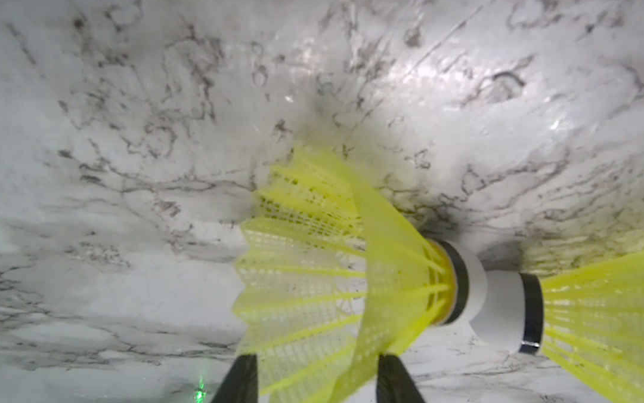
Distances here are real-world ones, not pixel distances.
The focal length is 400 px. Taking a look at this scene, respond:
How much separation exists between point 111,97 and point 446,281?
0.330 feet

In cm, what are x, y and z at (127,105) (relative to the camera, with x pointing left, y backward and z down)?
(4.7, -9.3, -2.2)

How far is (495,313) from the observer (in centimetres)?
14.1

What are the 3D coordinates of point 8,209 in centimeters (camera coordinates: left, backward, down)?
(9.5, -11.9, 0.2)

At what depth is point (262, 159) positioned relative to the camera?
0.356ft

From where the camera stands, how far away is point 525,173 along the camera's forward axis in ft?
0.389

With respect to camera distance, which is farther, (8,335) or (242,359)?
(8,335)

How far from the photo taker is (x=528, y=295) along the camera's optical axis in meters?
0.141

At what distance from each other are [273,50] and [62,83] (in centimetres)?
4.9

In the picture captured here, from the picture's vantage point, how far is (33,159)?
0.104 meters

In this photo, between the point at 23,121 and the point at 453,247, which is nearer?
the point at 23,121

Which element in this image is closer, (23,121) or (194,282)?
(23,121)

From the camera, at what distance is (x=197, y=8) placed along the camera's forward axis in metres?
0.076

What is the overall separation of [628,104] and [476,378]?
0.614 ft

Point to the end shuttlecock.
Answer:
(314, 272)

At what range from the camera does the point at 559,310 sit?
14.8cm

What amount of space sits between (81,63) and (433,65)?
3.10 inches

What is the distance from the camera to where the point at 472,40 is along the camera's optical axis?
0.085m
